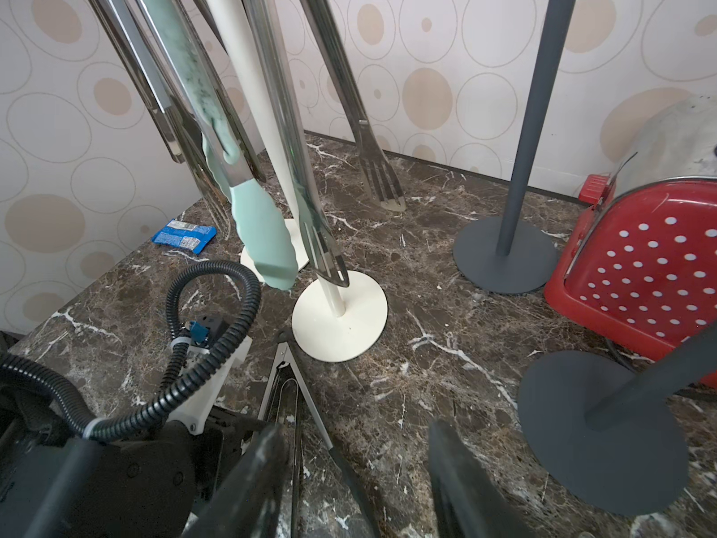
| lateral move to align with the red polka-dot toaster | 25.6 cm to the right |
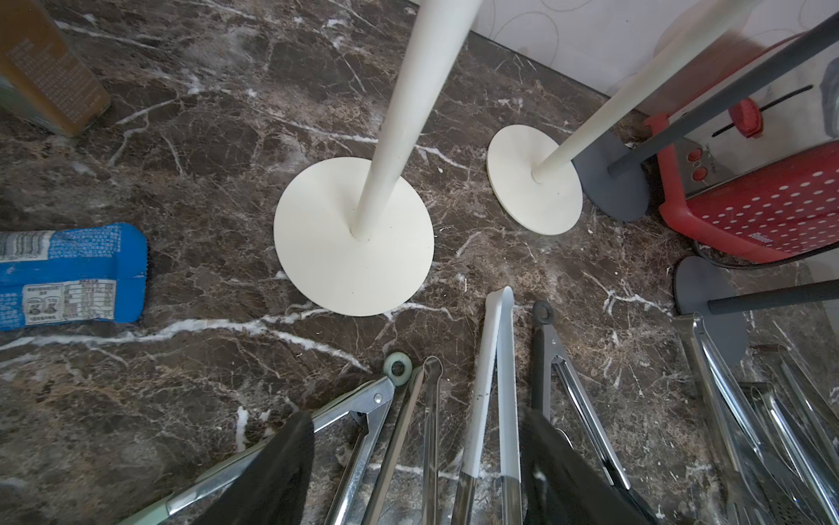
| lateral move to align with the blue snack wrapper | 20.9 cm to the left |
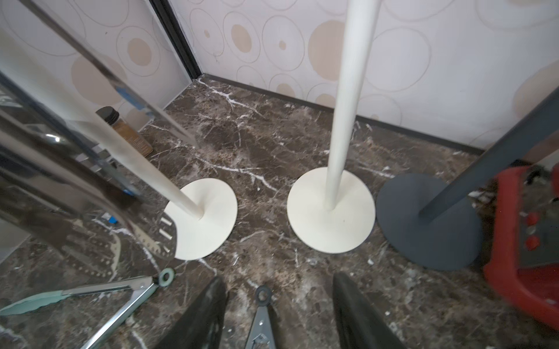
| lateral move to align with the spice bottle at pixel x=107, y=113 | 31.9 cm to the left |
